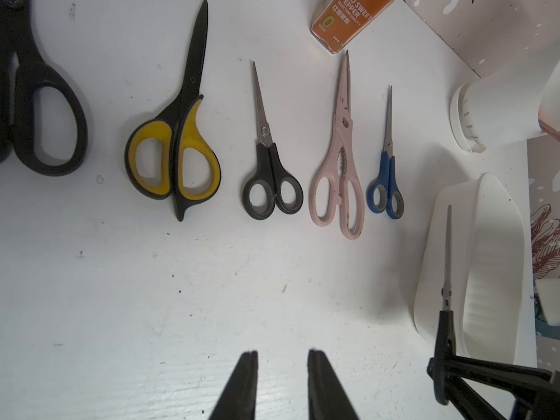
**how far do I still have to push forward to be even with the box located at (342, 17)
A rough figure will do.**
About 0.25 m

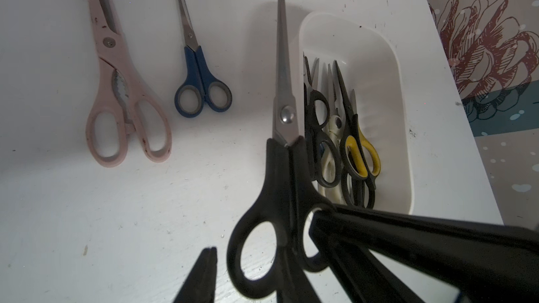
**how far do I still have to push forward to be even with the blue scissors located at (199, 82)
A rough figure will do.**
About 0.19 m

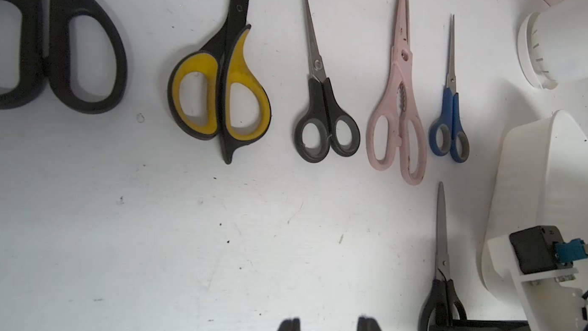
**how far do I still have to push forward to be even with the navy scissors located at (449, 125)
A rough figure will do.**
About 0.25 m

